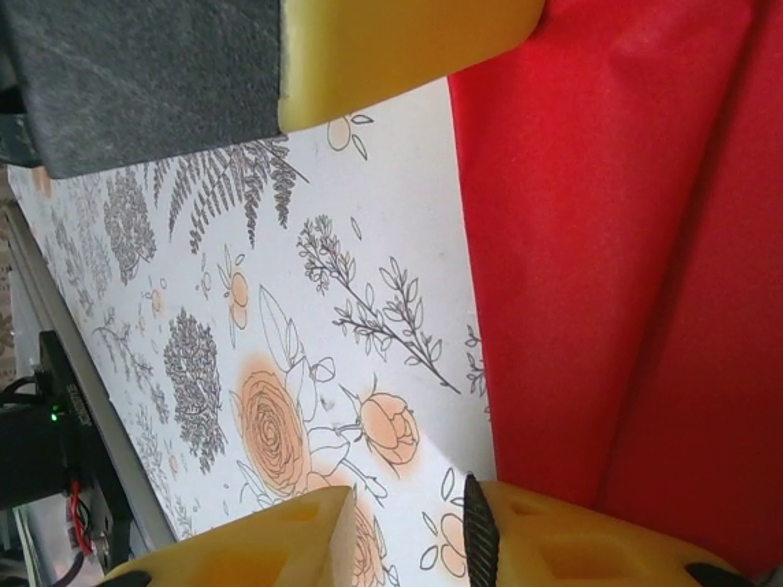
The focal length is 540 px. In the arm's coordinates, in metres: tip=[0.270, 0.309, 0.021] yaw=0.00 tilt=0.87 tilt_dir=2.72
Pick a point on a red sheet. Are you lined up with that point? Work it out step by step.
Red sheet: pixel (649, 151)
Spot straight below the gripper: (463, 485)
Error right in the image ≈ 0.035 m
Error up in the image ≈ 0.057 m
Image right, in the arm's axes = (cos(yaw), sin(yaw)) = (cos(0.00), sin(0.00)) = (1.000, 0.000)
Image up, in the arm's axes = (-sin(yaw), cos(yaw)) = (0.000, 1.000)
Move = error right × image right + error up × image up = 0.035 × (1.000, 0.000) + 0.057 × (0.000, 1.000) = (0.035, 0.057) m
New position = tip + move = (0.270, 0.309) + (0.035, 0.057) = (0.305, 0.366) m
Length of the move = √(0.035² + 0.057²) = 0.067 m
Lined up (within 0.02 m)? 0.067 ≥ 0.02, so no
